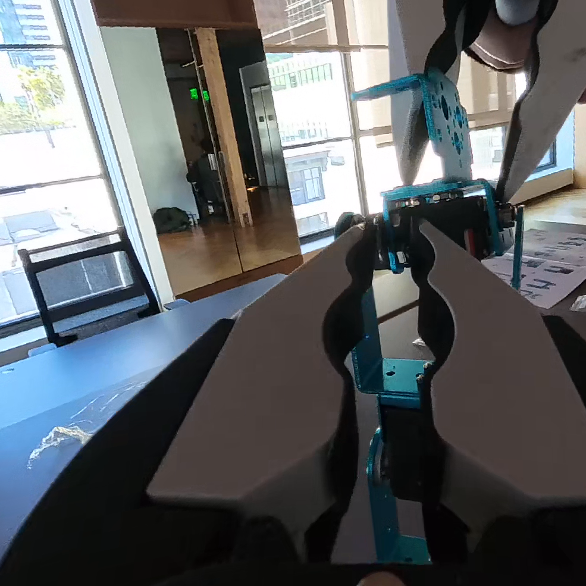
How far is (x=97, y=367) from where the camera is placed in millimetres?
1855

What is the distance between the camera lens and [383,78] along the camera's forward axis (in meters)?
4.507

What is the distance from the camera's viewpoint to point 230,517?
6.8cm

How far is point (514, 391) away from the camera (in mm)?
74

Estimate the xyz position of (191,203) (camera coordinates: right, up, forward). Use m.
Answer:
(-0.575, 0.580, 3.214)

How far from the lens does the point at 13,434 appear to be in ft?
2.282

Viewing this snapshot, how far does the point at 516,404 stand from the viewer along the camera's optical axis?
71mm

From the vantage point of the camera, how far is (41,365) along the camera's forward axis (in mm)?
1976

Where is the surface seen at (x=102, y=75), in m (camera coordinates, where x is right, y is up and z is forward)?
(-1.014, 1.244, 2.955)

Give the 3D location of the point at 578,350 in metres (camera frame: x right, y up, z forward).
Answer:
(0.052, -0.010, 0.078)

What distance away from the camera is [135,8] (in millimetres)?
3055

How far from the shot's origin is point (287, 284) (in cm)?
10.8

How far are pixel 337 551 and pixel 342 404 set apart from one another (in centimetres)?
37.2
